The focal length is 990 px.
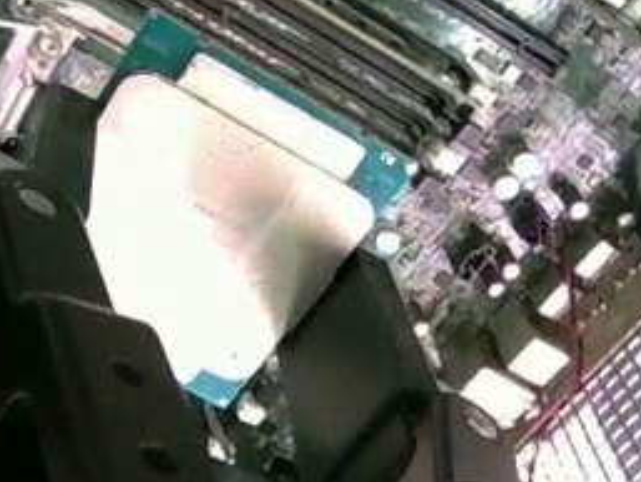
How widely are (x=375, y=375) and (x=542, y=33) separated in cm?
20.3

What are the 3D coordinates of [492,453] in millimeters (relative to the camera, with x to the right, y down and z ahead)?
(20, 25, 123)

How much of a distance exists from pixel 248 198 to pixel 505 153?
0.645ft

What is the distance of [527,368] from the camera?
34.2cm

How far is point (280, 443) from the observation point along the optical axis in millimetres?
386

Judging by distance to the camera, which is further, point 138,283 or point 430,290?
point 430,290

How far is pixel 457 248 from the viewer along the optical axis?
1.151ft

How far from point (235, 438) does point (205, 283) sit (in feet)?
0.719

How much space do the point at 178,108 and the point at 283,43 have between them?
0.169m

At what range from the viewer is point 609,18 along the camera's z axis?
0.314 metres

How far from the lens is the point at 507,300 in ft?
1.181

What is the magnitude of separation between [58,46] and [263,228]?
6.72 inches

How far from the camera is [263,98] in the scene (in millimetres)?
149

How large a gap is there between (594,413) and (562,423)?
0.014 meters

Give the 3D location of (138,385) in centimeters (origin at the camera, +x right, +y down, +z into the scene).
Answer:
(-1.6, 1.3, 8.6)

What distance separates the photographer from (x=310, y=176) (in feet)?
0.498

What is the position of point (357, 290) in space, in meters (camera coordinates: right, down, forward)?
(0.005, 0.008, 0.152)

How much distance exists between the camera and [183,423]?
8.5 centimetres

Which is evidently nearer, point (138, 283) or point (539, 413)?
point (138, 283)

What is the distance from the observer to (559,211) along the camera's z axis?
345mm
